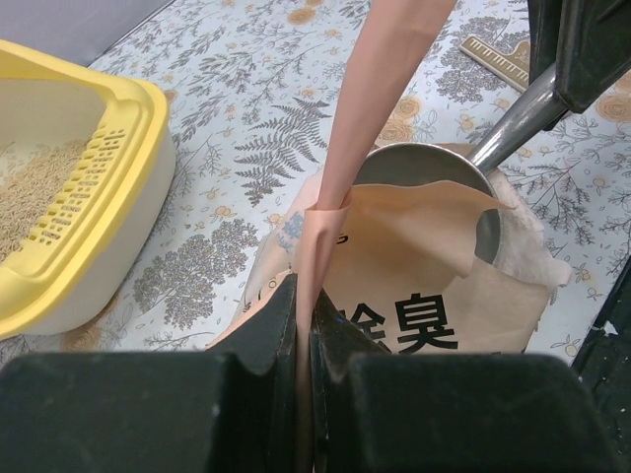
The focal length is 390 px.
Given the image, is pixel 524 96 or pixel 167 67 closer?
pixel 524 96

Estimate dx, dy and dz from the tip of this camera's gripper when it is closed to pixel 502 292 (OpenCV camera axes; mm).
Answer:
(77, 2, 1)

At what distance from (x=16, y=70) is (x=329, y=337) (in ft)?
1.55

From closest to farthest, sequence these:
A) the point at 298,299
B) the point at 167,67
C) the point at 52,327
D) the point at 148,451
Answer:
the point at 148,451, the point at 298,299, the point at 52,327, the point at 167,67

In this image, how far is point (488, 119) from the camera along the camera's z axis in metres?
0.40

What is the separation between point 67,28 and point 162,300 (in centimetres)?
48.2

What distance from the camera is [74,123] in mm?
464

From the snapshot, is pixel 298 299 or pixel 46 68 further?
pixel 46 68

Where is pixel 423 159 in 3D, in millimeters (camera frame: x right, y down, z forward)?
(56, -39, 186)

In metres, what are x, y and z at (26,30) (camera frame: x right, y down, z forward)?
(-0.393, -0.293, 0.534)

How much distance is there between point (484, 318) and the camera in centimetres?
15.4

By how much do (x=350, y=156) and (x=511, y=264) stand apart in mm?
109

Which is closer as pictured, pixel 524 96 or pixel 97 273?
pixel 524 96

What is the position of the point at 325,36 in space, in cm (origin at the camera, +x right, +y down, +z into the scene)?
(2.4, -27.1, 51.2)

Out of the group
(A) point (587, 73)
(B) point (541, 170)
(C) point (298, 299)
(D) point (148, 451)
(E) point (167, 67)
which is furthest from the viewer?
(E) point (167, 67)

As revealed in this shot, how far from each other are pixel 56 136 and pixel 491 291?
0.54m

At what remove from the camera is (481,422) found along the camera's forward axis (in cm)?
3.0

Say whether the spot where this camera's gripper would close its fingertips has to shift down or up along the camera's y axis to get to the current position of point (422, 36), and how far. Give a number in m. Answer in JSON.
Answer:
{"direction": "up", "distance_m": 0.061}

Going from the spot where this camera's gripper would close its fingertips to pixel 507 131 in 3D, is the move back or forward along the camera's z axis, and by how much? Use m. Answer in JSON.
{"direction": "forward", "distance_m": 0.031}

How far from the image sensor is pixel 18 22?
1.716 feet

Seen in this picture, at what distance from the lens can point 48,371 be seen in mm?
33

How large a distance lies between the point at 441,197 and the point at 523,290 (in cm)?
5.2

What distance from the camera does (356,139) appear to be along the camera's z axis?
0.09 metres

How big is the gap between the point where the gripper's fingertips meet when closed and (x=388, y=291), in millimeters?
35

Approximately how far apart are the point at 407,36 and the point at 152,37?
24.70 inches

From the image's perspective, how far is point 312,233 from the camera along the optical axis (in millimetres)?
98

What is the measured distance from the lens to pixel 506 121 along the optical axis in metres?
0.18
